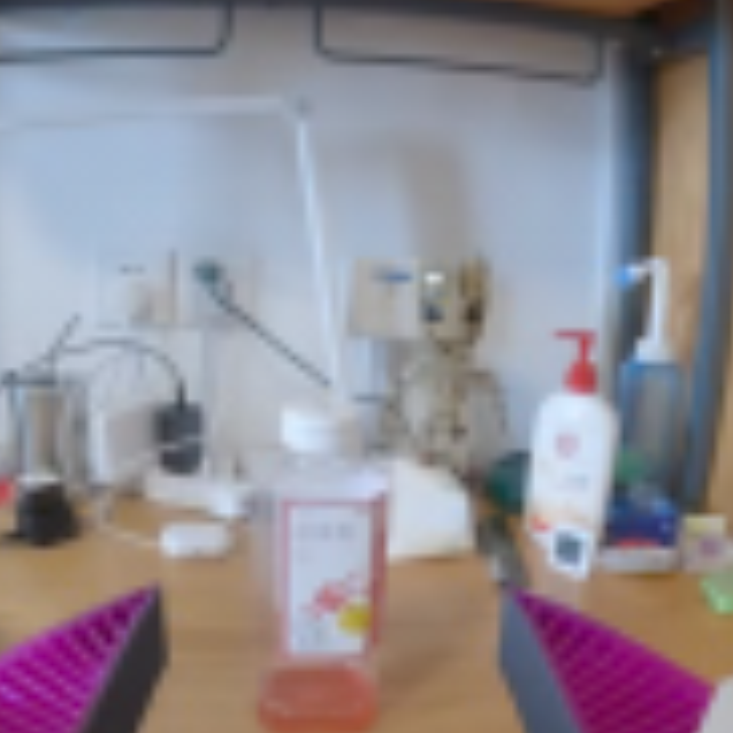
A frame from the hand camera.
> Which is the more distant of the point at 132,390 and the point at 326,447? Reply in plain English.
My answer is the point at 132,390.
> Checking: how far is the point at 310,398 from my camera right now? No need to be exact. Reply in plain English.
Close to 0.79 m.
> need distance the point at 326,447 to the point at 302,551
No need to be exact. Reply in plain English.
Just about 0.05 m.
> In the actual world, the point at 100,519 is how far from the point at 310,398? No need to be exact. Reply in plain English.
Straight line: 0.28 m.
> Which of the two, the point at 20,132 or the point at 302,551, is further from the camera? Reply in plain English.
It would be the point at 20,132.
